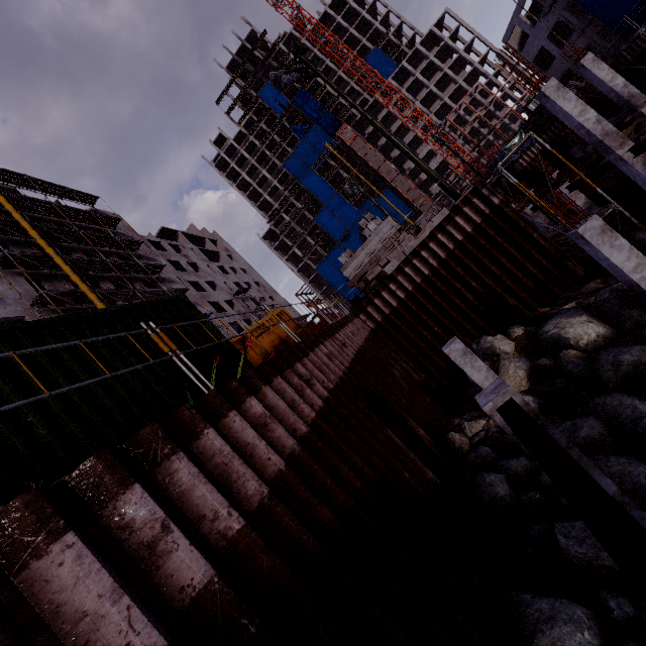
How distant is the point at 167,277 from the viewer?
130 ft

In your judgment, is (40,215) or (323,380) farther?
(40,215)

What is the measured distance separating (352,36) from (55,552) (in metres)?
100

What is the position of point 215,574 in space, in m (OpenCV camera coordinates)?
(-0.78, 1.84, 2.35)

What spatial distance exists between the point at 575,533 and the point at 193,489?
21.0ft

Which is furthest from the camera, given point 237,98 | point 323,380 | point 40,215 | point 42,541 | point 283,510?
point 237,98

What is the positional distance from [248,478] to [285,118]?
3611 inches

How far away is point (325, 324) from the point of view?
157 ft

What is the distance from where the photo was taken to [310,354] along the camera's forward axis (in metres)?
7.16

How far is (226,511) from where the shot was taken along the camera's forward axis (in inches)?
110

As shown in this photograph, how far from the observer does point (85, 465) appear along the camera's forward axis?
2336 millimetres

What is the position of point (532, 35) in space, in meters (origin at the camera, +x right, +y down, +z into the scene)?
(24.01, -32.92, 37.03)

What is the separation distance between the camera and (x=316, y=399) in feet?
18.6

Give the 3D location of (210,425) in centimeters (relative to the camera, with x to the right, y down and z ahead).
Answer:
(-126, 115, 363)

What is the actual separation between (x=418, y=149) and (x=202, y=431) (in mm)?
83201

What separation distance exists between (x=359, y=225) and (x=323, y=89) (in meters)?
74.9

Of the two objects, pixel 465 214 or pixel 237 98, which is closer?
pixel 465 214

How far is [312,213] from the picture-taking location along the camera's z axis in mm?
79688

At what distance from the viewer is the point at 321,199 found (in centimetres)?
7294

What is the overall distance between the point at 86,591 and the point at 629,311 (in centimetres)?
1334

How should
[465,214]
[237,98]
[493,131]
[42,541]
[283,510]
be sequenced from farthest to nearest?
[237,98], [493,131], [465,214], [283,510], [42,541]

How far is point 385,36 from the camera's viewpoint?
2793 inches

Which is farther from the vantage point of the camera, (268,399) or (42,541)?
(268,399)
